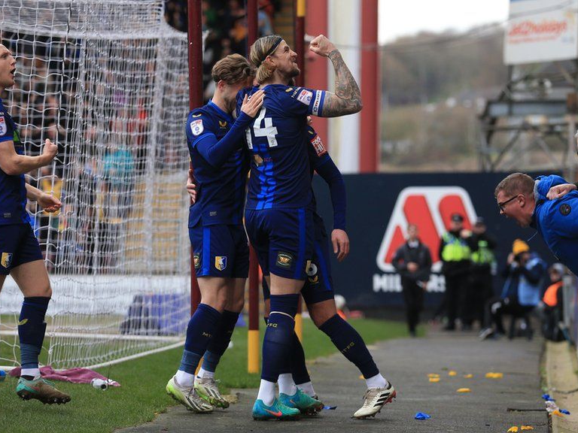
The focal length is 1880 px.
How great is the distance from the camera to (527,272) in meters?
28.7

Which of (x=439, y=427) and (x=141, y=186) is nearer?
(x=439, y=427)

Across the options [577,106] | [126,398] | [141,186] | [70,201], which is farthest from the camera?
[577,106]

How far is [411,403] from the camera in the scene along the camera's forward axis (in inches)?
518

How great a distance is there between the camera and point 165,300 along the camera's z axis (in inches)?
825

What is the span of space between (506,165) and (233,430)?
61.7 m

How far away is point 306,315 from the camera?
32.0 m

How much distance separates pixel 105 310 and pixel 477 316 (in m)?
15.2

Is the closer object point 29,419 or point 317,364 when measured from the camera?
point 29,419

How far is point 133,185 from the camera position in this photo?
1900cm

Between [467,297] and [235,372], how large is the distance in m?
17.3

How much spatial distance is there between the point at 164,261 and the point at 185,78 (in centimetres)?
214

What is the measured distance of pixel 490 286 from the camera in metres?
32.5

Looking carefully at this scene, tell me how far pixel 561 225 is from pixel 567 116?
32.9m

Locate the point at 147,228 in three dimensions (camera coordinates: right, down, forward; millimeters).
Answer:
(-1492, 131, 19918)

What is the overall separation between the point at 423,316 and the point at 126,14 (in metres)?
19.3

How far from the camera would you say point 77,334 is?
16.1 m

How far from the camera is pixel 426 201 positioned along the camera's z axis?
35.5m

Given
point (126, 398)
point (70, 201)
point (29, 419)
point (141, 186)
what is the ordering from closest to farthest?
point (29, 419) → point (126, 398) → point (70, 201) → point (141, 186)

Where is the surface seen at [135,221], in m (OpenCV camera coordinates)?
(-1.58, 0.05, 19.36)

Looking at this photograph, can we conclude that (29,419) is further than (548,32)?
No

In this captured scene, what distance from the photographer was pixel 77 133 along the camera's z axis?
15.3 meters

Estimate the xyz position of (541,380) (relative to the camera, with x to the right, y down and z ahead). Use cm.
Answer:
(232, 150, 1723)
